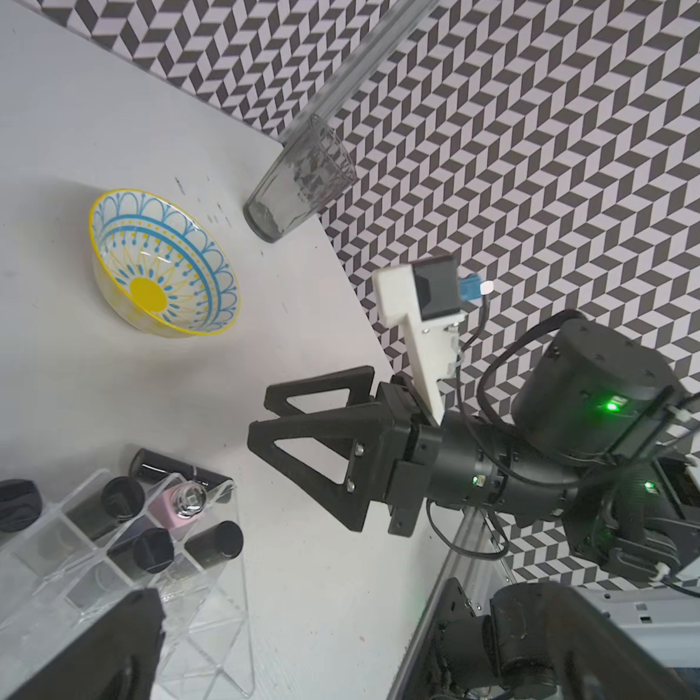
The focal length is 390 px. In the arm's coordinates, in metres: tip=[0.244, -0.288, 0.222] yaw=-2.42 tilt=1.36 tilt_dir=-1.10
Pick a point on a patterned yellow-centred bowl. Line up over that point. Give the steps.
Patterned yellow-centred bowl: at (162, 268)
Where the gripper would land: (23, 693)
Error right in the picture ≈ -0.036 m, after correcting for the viewing angle (in raw pixels, the point is right of the landing spot)
Error up in the picture ≈ 0.281 m
Picture right, in the arm's axes = (cos(yaw), sin(yaw)) = (cos(-2.42), sin(-2.42)) = (-0.751, -0.661)
Picture up, in the arm's axes = (-sin(yaw), cos(yaw)) = (0.661, -0.751)
Move = error right * picture right + error up * picture up = -0.036 * (-0.751, -0.661) + 0.281 * (0.661, -0.751) = (0.213, -0.187) m
New position = tip + move = (0.244, -0.288) + (0.213, -0.187) = (0.457, -0.475) m
Distance to move = sqrt(0.213^2 + (-0.187)^2) = 0.283 m
Lined up before moving (within 0.02 m)? 0.283 >= 0.02, so no
